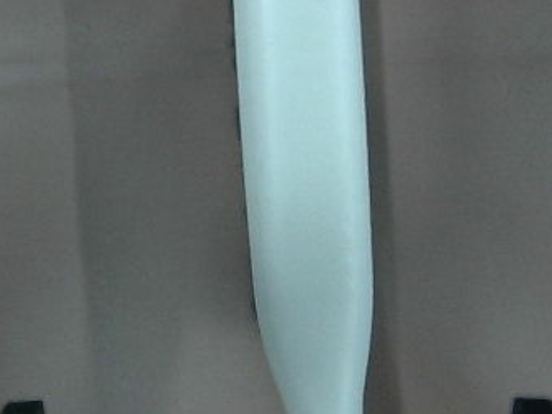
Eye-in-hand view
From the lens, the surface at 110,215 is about 286 mm away.
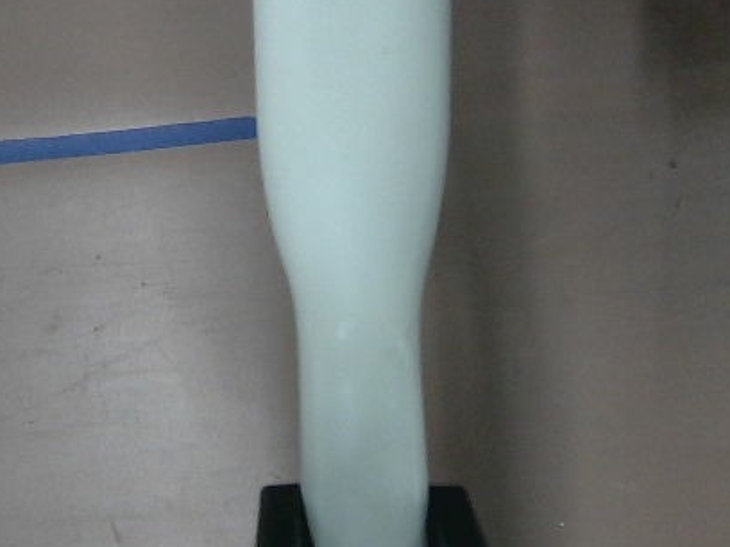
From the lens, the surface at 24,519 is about 381 mm away.
